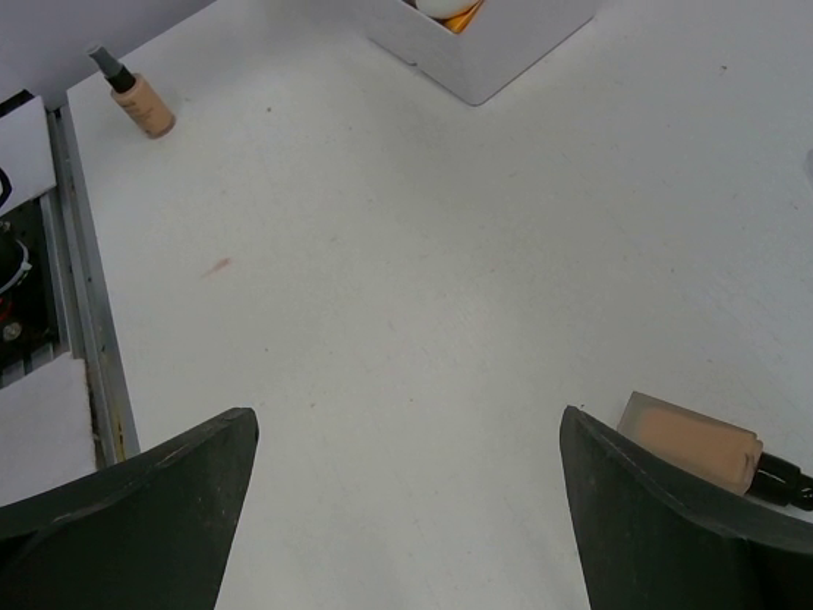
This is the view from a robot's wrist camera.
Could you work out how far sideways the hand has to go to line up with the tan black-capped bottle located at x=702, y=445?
Right by 145mm
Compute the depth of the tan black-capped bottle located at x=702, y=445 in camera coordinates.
293mm
